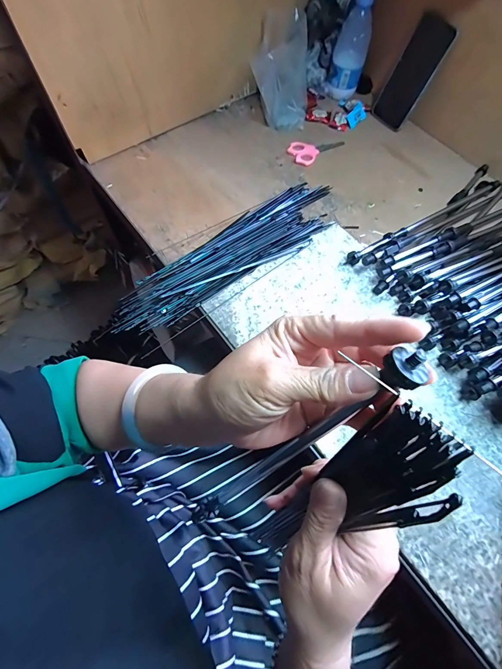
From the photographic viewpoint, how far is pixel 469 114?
1.890ft

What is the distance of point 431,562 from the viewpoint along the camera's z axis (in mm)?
325

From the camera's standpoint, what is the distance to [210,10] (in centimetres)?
55.2

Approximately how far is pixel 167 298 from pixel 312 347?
0.287 meters

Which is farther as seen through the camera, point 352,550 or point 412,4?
point 412,4

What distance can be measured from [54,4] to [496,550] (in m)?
0.805

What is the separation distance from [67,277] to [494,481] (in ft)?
4.599

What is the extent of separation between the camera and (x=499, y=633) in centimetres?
30.3

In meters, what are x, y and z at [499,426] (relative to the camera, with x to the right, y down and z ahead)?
(0.299, 0.111, 0.386)

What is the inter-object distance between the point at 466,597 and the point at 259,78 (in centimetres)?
79.4

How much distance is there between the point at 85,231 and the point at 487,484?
1.364 meters

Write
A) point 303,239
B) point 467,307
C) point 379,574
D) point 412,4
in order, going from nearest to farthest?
point 379,574 → point 467,307 → point 303,239 → point 412,4

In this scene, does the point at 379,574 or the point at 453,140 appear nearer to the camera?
the point at 379,574

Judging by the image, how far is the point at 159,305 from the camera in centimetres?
42.4

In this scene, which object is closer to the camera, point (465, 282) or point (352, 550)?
point (352, 550)

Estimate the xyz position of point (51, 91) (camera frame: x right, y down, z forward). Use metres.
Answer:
(-0.286, -0.349, 0.460)

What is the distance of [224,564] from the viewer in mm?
433

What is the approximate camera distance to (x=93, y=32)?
0.437m

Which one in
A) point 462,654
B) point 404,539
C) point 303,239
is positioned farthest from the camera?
point 462,654

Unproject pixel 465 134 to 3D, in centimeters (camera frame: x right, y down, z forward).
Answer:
(39.9, -37.2, 59.7)

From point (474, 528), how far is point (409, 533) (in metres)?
0.071

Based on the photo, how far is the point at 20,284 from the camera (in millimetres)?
1240

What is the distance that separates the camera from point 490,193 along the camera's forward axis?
1.813 ft
